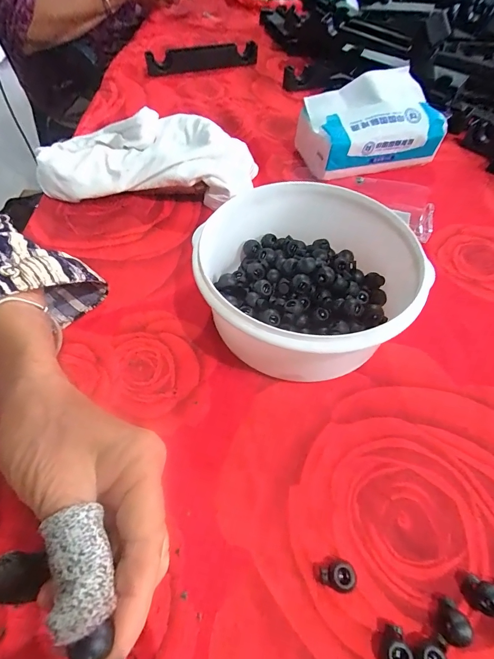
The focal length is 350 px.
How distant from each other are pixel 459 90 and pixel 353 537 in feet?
1.97

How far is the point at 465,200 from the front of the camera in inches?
16.22

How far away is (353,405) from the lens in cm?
26.0

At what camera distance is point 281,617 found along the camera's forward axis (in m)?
0.19

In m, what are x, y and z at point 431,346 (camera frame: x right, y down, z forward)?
(0.153, 0.014, 0.288)

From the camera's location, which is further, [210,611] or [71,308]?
[71,308]

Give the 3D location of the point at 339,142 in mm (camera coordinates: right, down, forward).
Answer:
(102, -208, 385)

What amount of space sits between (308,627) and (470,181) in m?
0.50

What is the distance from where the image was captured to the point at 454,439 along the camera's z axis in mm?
245

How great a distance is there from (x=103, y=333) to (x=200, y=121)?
0.883 ft

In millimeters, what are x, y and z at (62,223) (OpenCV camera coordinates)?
(-194, -111, 366)

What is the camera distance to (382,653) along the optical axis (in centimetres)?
18.0

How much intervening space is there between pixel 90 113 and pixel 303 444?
529 mm

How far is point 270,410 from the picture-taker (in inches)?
10.17

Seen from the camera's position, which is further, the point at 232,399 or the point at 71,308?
the point at 71,308

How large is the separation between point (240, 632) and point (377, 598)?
0.255 ft

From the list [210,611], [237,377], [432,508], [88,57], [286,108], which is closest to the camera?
[210,611]

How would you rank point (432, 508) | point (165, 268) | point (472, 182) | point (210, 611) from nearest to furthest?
point (210, 611), point (432, 508), point (165, 268), point (472, 182)

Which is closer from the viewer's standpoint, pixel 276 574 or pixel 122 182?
pixel 276 574

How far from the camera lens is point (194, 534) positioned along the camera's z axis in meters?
0.21

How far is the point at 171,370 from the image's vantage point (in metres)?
0.28

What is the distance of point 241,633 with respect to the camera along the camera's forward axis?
187mm

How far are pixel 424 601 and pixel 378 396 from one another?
4.81 inches
